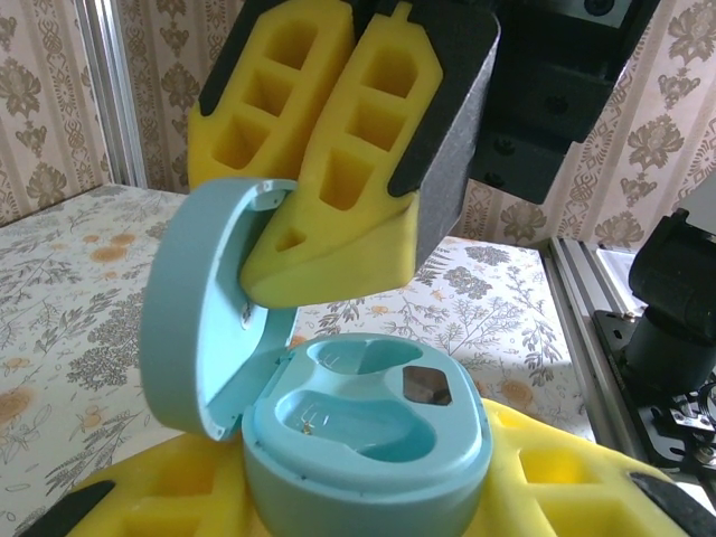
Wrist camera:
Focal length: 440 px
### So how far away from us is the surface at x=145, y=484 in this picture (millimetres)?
approximately 61 mm

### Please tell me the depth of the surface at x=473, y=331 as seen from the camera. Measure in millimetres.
approximately 446 mm

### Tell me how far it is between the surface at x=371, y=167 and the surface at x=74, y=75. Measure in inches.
approximately 30.3 in

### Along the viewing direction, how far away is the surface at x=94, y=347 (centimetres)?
approximately 38.3 cm

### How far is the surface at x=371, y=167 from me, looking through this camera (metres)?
approximately 0.082 m

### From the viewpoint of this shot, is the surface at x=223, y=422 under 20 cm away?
yes

